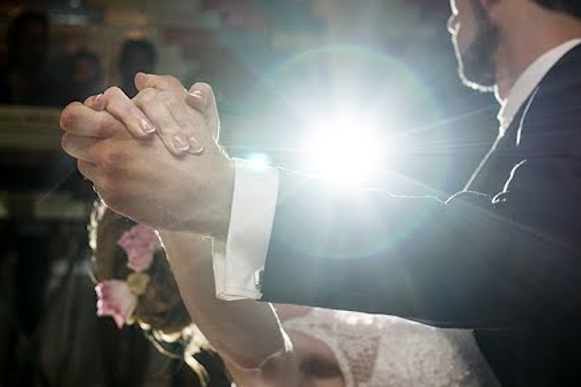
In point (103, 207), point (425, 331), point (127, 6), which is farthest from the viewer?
point (127, 6)

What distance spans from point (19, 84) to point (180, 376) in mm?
1906

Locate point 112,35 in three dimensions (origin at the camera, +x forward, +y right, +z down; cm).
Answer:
(707, -121, -107)

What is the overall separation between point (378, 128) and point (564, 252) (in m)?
6.57

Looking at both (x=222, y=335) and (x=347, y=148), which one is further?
(x=347, y=148)

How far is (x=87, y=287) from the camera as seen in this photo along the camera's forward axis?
5063 mm

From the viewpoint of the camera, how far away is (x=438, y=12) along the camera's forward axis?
7439mm

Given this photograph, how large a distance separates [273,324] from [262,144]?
3746 mm

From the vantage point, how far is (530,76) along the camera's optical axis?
1379 millimetres

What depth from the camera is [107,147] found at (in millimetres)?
915

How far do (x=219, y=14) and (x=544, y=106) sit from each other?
244 inches

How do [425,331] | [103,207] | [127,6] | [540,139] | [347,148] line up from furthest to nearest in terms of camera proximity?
[127,6] > [347,148] > [103,207] > [425,331] > [540,139]

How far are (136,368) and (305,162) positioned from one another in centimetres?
294

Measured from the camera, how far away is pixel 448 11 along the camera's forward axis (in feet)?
24.2

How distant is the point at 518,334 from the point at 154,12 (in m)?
6.19

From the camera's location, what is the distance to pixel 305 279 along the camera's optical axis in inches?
35.9

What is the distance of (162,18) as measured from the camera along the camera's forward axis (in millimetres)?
7144

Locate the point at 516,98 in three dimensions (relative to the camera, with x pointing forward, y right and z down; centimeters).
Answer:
(141, 31, -13)

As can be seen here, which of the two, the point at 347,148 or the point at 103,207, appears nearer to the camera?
the point at 103,207

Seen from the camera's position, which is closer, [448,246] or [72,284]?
[448,246]

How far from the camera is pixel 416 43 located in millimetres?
7473

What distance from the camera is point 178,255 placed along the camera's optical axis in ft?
3.81

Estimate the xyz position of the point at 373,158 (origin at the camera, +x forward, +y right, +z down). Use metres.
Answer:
(4.11, 0.33, -0.14)
